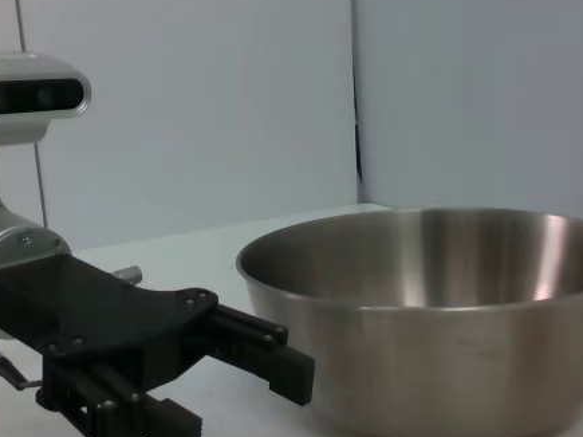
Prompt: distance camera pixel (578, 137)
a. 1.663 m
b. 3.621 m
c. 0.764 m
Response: c.

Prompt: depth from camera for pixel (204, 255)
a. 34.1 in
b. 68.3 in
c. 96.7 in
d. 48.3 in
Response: a.

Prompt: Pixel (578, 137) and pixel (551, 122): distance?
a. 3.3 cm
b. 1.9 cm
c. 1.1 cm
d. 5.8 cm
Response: a.

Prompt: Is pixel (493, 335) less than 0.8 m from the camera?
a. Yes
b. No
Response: a.

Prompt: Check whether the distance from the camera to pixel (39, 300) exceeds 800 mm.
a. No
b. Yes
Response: a.

